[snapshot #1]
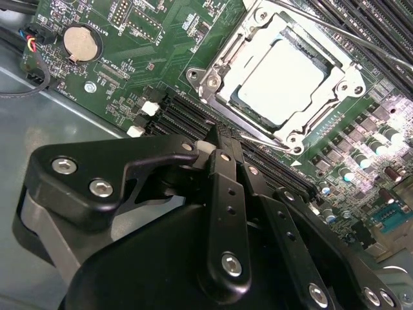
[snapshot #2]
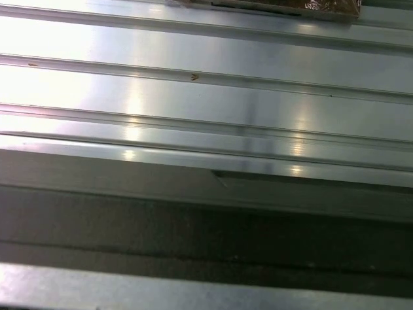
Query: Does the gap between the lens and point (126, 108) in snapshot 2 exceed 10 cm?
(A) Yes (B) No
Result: A
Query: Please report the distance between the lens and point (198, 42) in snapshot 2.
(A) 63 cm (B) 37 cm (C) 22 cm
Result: C
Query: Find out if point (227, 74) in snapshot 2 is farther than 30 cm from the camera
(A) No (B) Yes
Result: A
